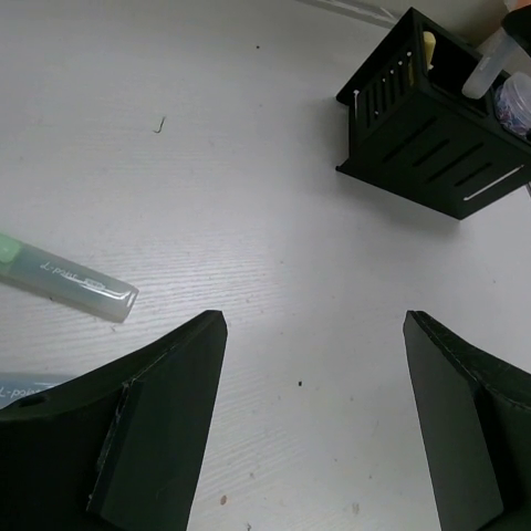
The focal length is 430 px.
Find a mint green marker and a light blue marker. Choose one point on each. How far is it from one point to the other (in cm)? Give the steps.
Mint green marker: pixel (51, 278), depth ≈ 27.1 cm
Light blue marker: pixel (7, 392), depth ≈ 23.7 cm
Gap in the image plane ≈ 6.3 cm
Depth gap = 27.1 - 23.7 = 3.4 cm
Distance = √(gap in the image plane² + depth gap²) = √(6.3² + 3.4²) = 7.2 cm
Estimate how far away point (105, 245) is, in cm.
30.5
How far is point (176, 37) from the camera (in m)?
0.404
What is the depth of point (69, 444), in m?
0.061
